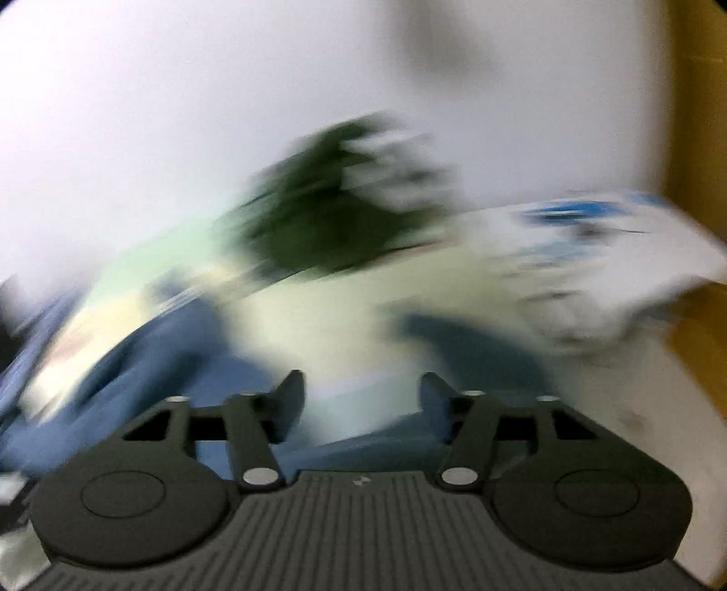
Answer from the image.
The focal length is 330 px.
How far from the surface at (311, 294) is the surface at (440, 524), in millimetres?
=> They're about 384 millimetres apart.
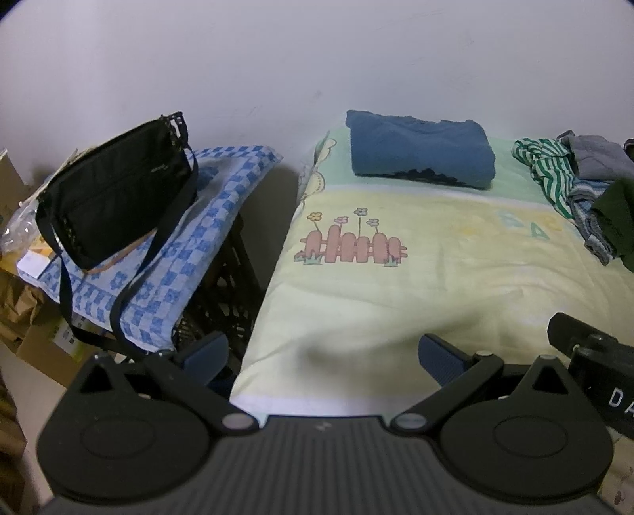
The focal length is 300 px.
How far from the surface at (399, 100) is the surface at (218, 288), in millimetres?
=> They're about 605 millimetres apart.
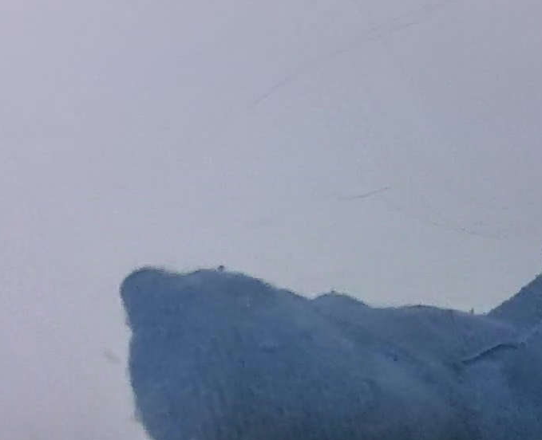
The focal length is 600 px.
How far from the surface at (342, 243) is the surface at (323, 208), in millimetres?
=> They're about 28 millimetres apart.
